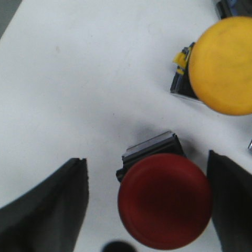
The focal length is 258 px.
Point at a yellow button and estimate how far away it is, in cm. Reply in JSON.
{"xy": [238, 65], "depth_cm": 10.1}
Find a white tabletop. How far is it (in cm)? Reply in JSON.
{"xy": [82, 94], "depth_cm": 17.7}
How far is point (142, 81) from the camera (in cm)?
17.7
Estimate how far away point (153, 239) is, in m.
0.10
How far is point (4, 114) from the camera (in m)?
0.18
